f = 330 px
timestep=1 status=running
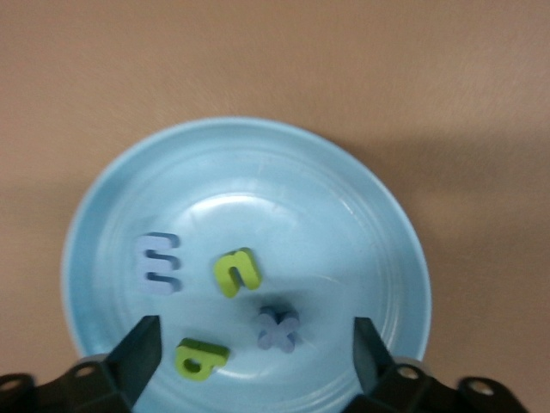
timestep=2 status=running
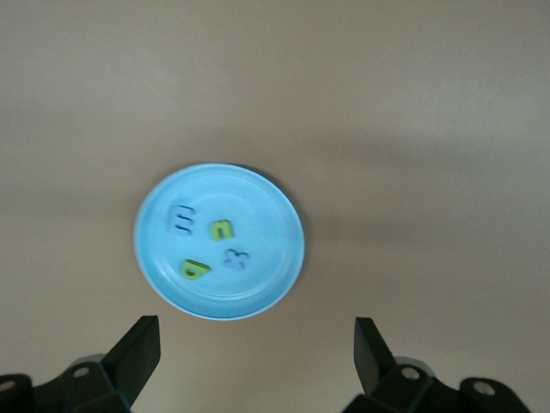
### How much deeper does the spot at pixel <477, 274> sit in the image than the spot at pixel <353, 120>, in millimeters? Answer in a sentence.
Depth difference is 61 millimetres.

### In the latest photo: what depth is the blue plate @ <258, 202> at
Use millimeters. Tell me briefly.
402 millimetres.

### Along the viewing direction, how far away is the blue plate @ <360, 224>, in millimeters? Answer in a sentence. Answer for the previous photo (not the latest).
The camera is 179 millimetres from the blue plate @ <360, 224>.

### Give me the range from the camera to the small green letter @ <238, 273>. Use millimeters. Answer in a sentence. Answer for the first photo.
It's 195 millimetres away.

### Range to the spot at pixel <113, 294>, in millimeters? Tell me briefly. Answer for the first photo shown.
Somewhere near 203 millimetres.

